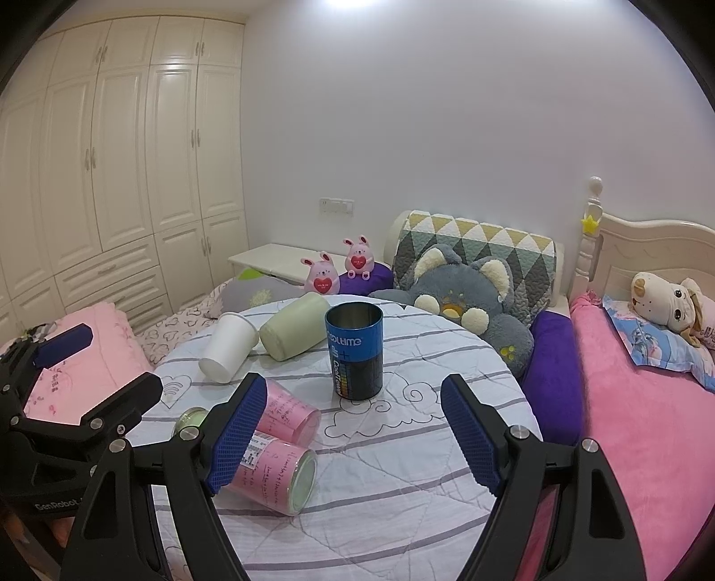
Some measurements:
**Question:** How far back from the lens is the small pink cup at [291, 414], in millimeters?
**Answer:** The camera is 248 millimeters from the small pink cup at [291, 414].

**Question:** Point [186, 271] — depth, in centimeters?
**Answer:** Its depth is about 175.7 centimeters.

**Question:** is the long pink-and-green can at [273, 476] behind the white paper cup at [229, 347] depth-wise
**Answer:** no

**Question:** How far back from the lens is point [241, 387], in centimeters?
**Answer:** Somewhere near 10.0 centimeters.

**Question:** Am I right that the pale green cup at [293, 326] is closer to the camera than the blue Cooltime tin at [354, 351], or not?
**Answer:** no

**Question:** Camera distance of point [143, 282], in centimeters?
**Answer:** Its depth is about 148.0 centimeters.

